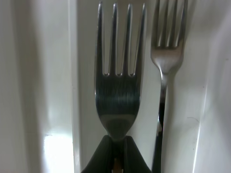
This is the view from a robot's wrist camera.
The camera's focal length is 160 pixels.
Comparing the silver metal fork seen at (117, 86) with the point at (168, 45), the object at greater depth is the point at (168, 45).
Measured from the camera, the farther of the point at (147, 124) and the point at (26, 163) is the point at (26, 163).
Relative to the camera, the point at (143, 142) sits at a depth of 14.6 cm.
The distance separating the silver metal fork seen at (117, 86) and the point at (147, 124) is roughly 6.8 cm.
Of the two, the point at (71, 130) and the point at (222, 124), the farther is the point at (71, 130).
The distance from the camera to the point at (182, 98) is 13.3 cm.
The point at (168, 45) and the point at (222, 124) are 7.8 cm apart.
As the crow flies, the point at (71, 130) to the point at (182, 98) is 11.2 cm.
